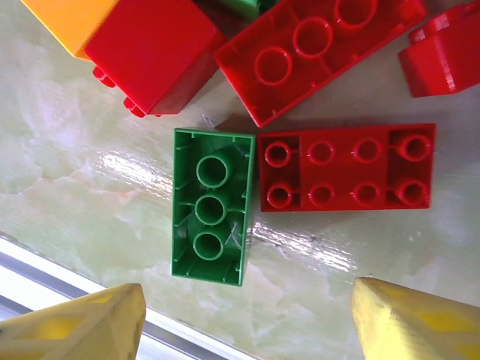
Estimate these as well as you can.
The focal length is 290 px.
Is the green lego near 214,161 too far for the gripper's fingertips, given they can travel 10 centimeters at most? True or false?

False

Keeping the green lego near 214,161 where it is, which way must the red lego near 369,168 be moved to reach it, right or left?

Left

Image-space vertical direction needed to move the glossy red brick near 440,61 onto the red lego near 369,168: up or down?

Down

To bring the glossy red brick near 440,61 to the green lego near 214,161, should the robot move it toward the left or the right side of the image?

Left

